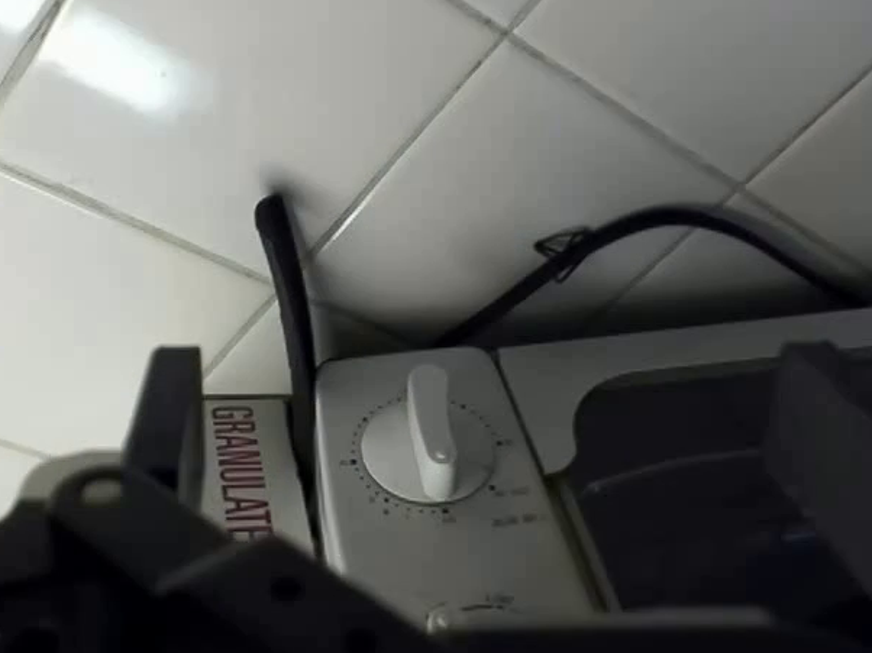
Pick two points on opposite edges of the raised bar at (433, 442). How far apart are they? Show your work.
True size ≈ 4.0 cm
Endpoints: (424, 366), (440, 501)
Apparent size = √((440 − 424)² + (501 − 366)²) = 136 px
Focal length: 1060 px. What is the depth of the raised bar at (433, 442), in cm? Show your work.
Depth = focal length × true size ÷ apparent size = 1060 × 4.0 ÷ 136 = 31.2 cm
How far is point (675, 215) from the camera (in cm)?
35.7
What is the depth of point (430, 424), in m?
0.305
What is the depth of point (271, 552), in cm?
9.7
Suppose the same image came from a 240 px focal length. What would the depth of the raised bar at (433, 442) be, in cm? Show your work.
Depth = focal length × true size ÷ apparent size = 240 × 4.0 ÷ 136 = 7.1 cm
